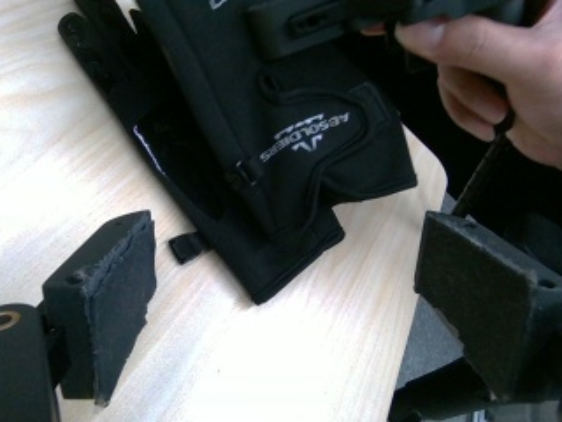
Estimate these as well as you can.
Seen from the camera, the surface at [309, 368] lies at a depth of 196 mm.
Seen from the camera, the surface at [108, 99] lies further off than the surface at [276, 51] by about 28 mm.
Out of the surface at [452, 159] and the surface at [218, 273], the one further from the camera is the surface at [452, 159].
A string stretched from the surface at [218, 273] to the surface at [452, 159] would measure 282 mm.
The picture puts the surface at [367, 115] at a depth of 184 mm.
